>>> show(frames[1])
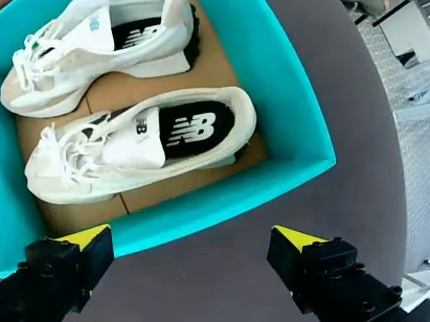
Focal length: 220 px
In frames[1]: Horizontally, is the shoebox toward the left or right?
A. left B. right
A
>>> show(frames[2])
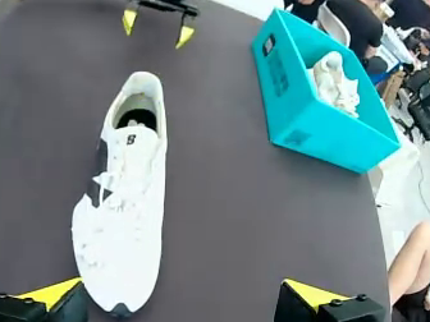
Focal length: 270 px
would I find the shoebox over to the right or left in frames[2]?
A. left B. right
B
